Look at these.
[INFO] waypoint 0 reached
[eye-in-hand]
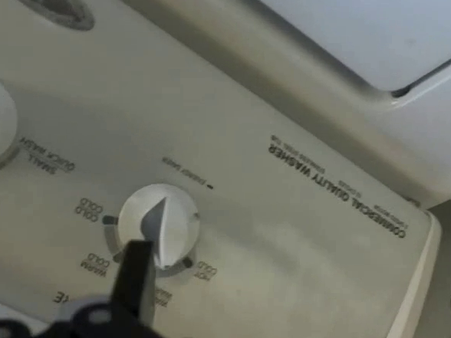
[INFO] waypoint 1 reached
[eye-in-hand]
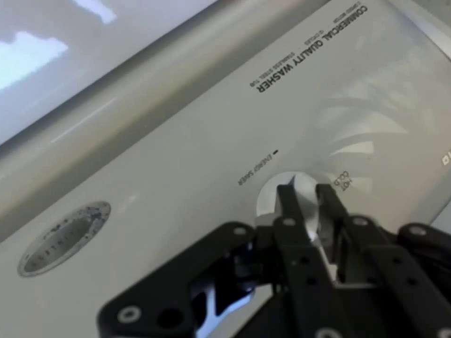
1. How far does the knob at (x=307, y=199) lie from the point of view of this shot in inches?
6.7
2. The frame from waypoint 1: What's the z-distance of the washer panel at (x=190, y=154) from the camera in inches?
7.4
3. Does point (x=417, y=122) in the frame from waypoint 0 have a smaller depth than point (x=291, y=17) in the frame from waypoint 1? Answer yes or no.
No.
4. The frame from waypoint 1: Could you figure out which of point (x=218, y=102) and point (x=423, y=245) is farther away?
point (x=218, y=102)
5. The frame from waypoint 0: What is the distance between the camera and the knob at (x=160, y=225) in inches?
9.9
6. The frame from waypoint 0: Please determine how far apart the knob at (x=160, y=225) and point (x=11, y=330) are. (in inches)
5.8
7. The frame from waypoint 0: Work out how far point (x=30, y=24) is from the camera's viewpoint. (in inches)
9.6
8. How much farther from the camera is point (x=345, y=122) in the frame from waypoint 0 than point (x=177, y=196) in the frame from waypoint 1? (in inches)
5.9
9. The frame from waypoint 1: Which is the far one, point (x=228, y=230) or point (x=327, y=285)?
point (x=228, y=230)
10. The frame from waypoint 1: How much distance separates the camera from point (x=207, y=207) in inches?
7.1
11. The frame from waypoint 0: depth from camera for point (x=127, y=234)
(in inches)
10.1
